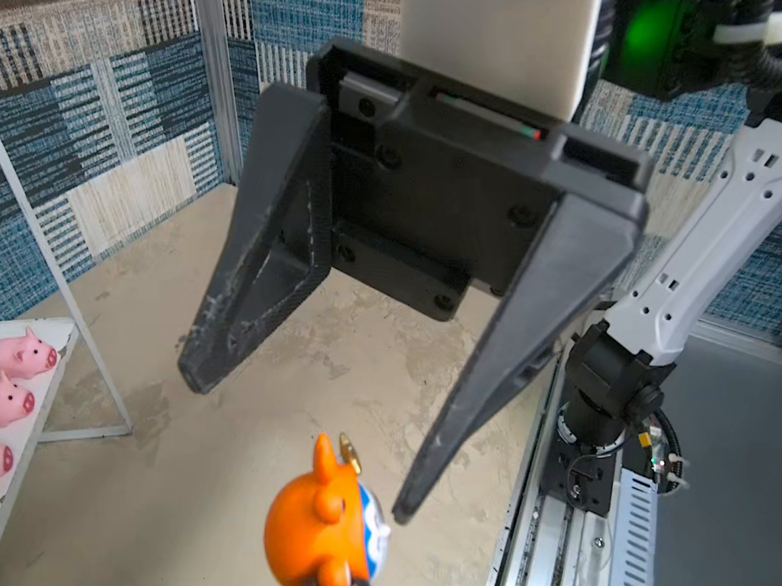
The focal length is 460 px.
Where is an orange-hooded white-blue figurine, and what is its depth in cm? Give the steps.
Location: (320, 538)
Opposite edges: (273, 502), (382, 563)
Apparent span = sqrt((382 - 273)^2 + (563 - 502)^2) = 125 px
Physical span: about 2.7 cm
Depth = focal length * physical span / apparent span = 460 * 2.7 / 125 = 9.9 cm
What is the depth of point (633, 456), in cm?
53.6
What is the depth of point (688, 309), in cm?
39.7
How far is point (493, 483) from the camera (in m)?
0.509
